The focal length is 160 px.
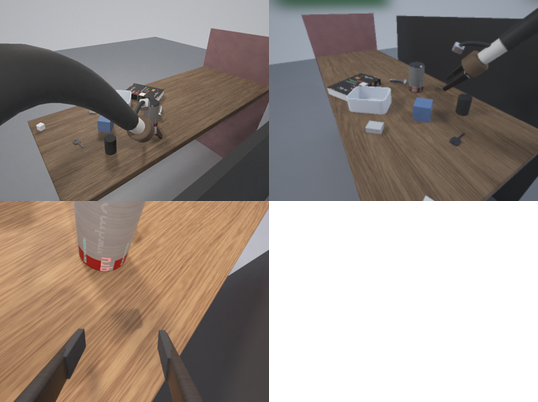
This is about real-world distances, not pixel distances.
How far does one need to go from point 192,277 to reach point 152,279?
0.07 m

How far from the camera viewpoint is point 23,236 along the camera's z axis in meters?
0.20

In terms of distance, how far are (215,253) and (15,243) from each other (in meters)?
0.31

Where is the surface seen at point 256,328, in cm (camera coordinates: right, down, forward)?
(39.5, 8.7, 50.6)

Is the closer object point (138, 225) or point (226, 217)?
point (138, 225)

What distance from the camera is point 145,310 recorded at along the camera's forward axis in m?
0.20

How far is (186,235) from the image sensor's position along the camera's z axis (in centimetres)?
28.2

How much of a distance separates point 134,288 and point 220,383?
0.44 metres

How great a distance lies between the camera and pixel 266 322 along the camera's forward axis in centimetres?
48.5

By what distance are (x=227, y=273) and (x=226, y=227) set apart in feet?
0.39

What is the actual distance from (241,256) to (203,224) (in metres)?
1.62

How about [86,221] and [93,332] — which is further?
[93,332]

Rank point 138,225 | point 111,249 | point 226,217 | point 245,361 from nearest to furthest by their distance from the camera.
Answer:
1. point 111,249
2. point 138,225
3. point 226,217
4. point 245,361

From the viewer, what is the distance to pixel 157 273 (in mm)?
232

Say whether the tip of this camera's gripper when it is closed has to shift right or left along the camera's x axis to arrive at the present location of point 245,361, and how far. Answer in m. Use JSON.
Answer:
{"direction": "right", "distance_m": 0.327}

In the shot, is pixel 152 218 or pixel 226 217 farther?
pixel 226 217

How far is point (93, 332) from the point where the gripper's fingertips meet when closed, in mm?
46

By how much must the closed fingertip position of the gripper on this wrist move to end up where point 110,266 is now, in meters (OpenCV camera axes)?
(-0.018, -0.080, 0.050)

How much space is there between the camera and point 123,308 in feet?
0.65

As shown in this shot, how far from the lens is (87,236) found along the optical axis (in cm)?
15.6

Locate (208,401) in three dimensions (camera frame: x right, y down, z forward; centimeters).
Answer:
(21.1, 28.8, 44.7)

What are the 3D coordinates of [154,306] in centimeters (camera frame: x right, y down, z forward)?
(2.7, 0.7, 21.0)

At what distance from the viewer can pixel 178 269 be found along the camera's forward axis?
0.807 feet

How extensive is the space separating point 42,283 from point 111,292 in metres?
0.08

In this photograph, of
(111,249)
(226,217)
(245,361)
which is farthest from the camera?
(245,361)

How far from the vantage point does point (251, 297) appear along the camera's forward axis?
2.189 ft
